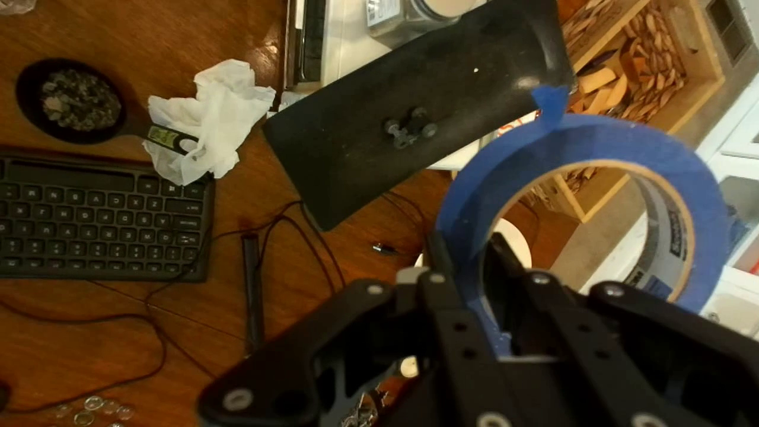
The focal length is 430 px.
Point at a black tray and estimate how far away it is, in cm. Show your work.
Position in the image: (463, 77)
Endpoints: (290, 180), (558, 23)
Span in pixels = sqrt((558 - 290)**2 + (180 - 23)**2) = 311 px
Real span ~ 25.4 cm
Distance = focal length * real span / span in pixels = 430 * 25.4 / 311 = 35.1 cm
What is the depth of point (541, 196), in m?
0.63
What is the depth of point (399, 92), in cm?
35.2
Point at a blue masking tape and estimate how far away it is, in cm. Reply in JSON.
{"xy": [593, 139], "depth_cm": 14.8}
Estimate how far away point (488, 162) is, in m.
0.16
